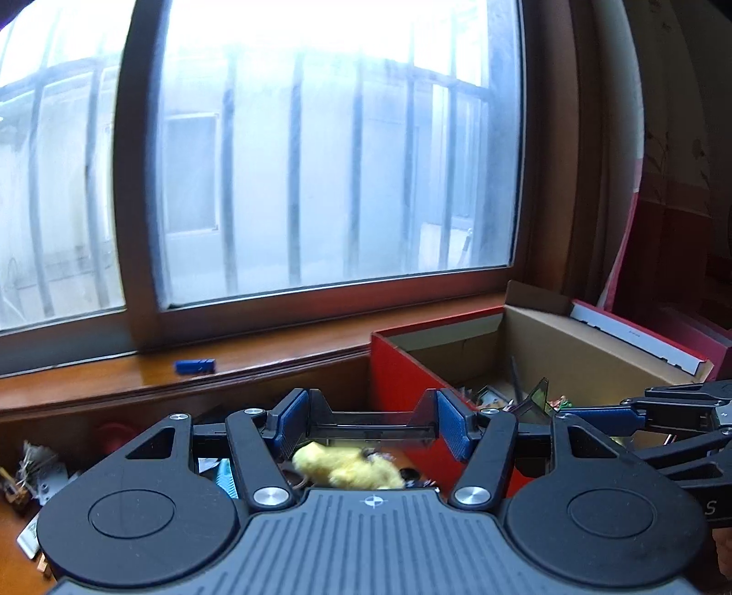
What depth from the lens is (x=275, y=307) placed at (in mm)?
454

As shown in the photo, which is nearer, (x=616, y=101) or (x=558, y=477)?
(x=558, y=477)

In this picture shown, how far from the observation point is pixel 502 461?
0.071m

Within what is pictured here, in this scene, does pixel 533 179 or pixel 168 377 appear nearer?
pixel 168 377

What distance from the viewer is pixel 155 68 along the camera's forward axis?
26.9 centimetres

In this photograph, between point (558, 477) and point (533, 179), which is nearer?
point (558, 477)

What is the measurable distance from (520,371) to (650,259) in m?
0.533

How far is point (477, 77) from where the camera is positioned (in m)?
0.628

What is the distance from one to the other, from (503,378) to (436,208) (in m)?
0.391

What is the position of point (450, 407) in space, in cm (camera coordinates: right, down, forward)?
(2.8, 3.4, 11.8)

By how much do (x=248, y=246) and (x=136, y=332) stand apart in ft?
0.824

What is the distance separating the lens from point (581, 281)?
2.143ft

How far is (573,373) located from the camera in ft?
1.361

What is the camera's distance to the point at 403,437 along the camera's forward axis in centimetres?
13.1

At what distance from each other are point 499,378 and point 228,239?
1.662 feet

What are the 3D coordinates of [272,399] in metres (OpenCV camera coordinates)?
(-0.115, 0.098, 0.372)

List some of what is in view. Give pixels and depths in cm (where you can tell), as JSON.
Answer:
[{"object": "yellow plush toy", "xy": [348, 467], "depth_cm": 28.2}, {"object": "clear smoky plastic tray", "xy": [373, 419]}, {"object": "red box", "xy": [412, 366], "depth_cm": 34.2}]

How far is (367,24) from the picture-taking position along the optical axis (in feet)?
1.590
